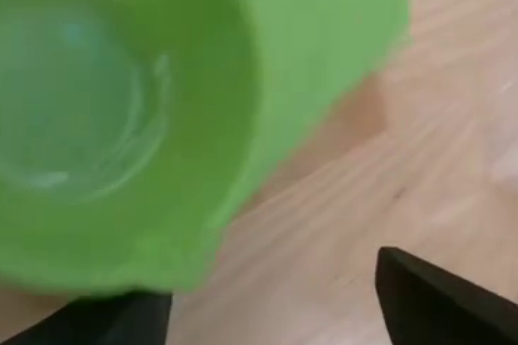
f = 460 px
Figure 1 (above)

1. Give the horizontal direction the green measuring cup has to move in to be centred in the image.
right
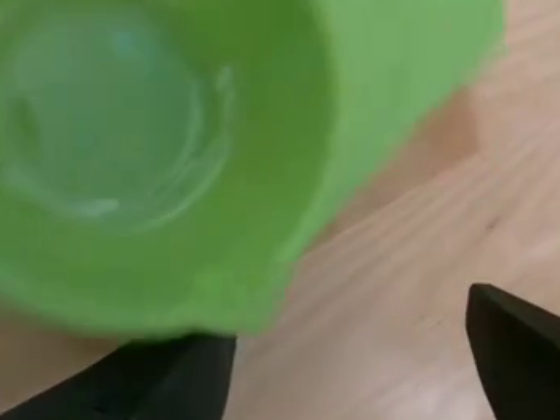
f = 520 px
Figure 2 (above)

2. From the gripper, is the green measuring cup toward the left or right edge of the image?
left
